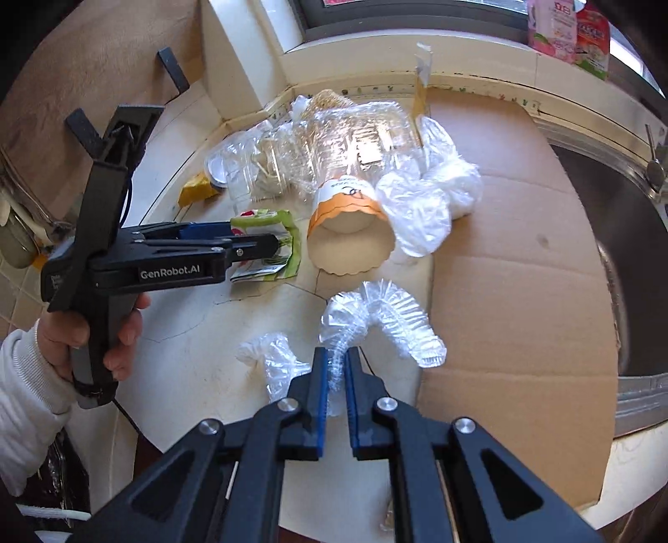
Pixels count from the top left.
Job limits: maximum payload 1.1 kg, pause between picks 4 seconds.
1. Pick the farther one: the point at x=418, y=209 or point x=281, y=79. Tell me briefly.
That would be point x=281, y=79.
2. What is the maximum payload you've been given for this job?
The maximum payload is 1.1 kg.
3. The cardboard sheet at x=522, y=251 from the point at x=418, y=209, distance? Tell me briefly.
Close to 3.7 inches.
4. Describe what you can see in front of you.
A light-coloured counter holds a paper cup with an orange band, crumpled clear plastic, a green packet and a large flat piece of cardboard. A dark sink is on the right, and a hand on the left holds a black gripper labelled GenRobot. Another pair of dark jaws reaches in from the bottom, by a twisted piece of clear plastic.
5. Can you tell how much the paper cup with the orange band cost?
No, I can't tell what it cost from a photo.
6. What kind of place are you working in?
It looks like a kitchen counter next to a sink, below a window.
